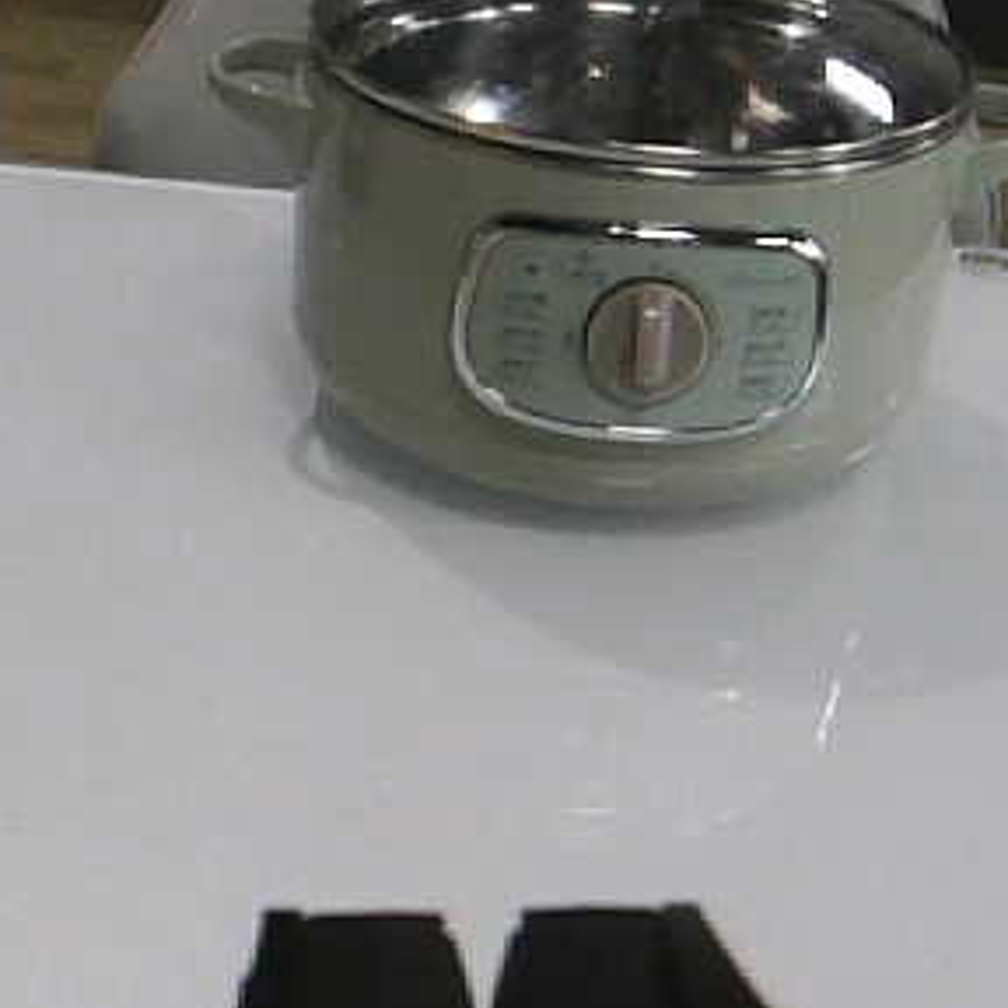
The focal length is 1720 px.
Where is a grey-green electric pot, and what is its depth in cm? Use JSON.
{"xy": [635, 176], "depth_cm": 52.5}
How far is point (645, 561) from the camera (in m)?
0.59
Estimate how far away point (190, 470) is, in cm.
62.4
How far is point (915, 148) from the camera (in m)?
0.56
